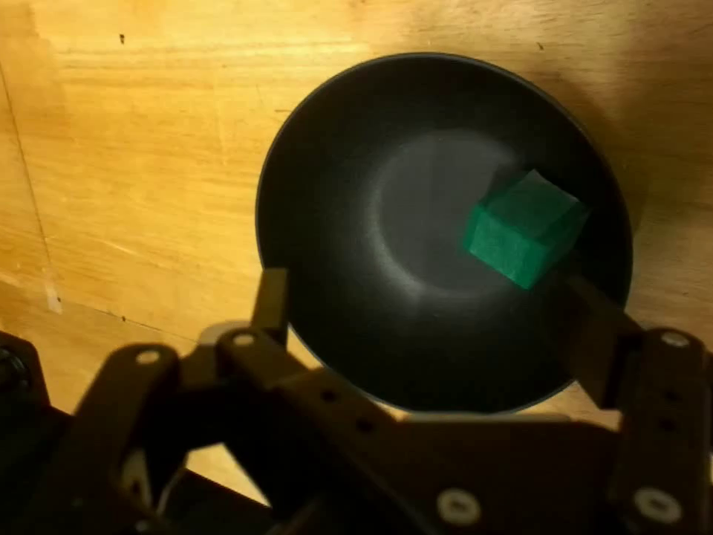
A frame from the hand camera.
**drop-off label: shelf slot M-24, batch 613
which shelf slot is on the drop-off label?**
the label says shelf slot M-24.

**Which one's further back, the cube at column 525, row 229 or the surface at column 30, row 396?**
The surface at column 30, row 396.

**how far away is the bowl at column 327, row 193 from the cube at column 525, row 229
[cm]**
Approximately 11.5 centimeters.

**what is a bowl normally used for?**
holding or serving food

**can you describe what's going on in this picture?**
a black bowl sits on a light wooden surface with a green block resting inside it. dark gripper parts with visible screws reach in along the bottom of the view.

